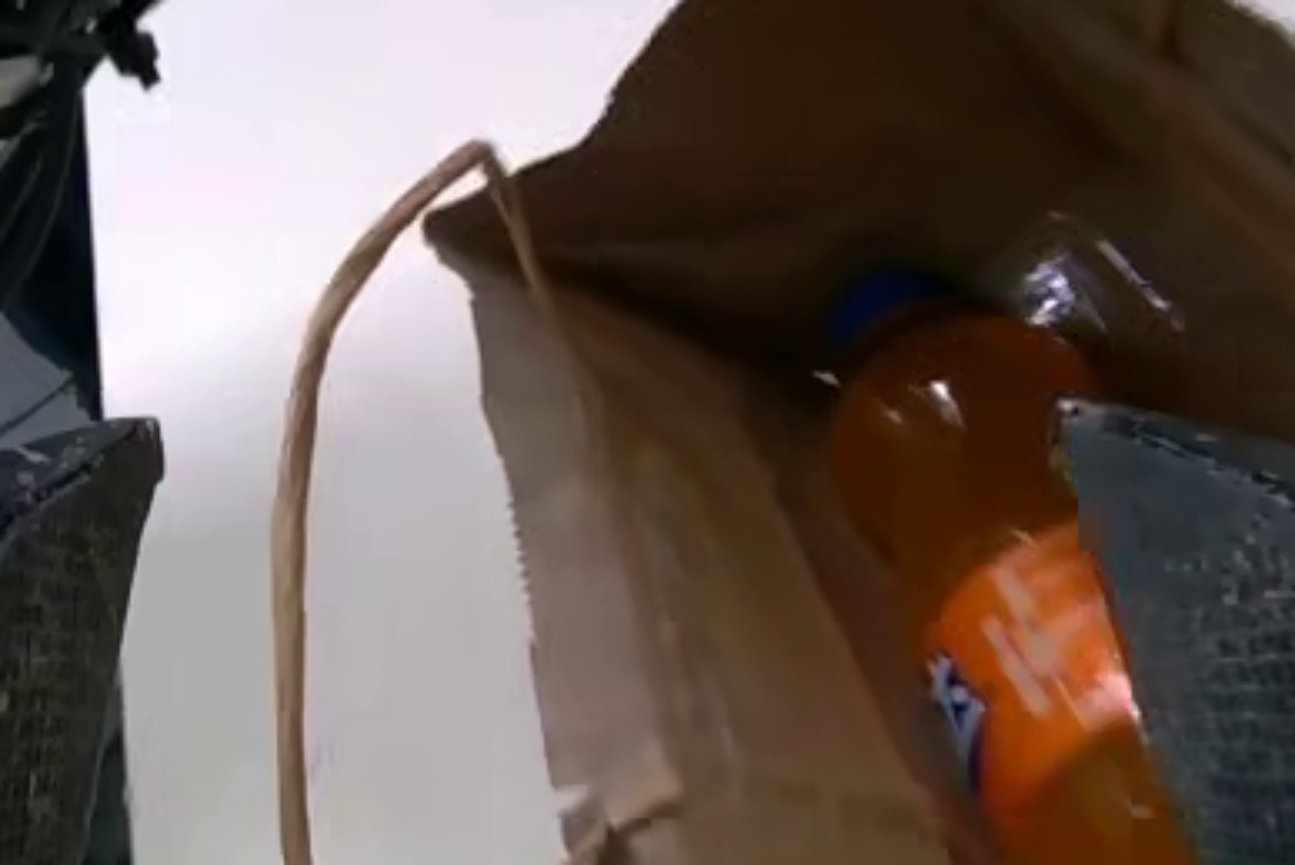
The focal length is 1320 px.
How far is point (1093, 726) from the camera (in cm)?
20.0
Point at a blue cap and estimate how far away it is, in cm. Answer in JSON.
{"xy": [879, 295], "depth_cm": 29.5}
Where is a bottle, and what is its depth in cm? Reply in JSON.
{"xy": [952, 389], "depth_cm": 26.3}
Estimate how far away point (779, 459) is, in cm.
27.6
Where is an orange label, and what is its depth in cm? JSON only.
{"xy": [1029, 679], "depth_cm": 21.1}
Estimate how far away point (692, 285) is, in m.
0.291
